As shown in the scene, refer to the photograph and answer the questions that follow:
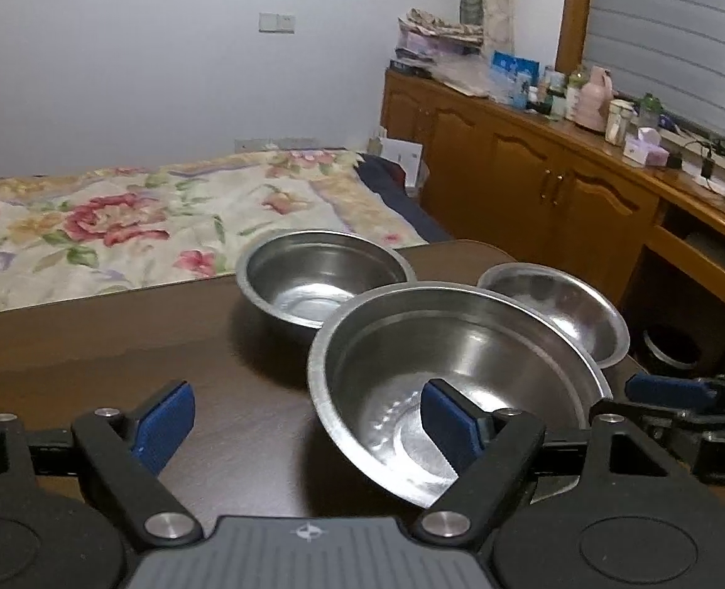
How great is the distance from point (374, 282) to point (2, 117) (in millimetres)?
2015

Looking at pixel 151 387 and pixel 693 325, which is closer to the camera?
pixel 151 387

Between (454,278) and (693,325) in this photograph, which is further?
(693,325)

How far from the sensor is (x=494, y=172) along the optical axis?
1.687 meters

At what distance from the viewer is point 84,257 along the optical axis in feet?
2.780

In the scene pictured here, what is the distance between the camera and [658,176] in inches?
46.09

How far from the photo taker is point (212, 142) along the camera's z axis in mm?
2018

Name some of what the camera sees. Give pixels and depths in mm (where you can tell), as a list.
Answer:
- floral quilt [105, 220]: 992 mm
- smaller bowl [558, 309]
- large bowl [457, 378]
- dark wooden table [54, 358]: 277 mm
- medium bowl [325, 277]: 390 mm

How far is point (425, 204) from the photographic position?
6.993 ft

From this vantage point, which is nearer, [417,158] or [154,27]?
[154,27]

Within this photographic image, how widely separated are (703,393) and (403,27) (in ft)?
7.590

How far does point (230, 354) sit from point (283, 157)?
1.194 meters

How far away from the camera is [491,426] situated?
0.101 meters

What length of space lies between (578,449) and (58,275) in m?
0.948

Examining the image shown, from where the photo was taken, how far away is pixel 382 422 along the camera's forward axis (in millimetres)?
281

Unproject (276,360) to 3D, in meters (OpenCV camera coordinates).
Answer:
(-0.059, 0.046, 0.320)

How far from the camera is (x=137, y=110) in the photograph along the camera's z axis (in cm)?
176.8

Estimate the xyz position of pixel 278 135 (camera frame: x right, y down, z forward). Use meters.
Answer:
(-0.398, -0.768, 2.151)
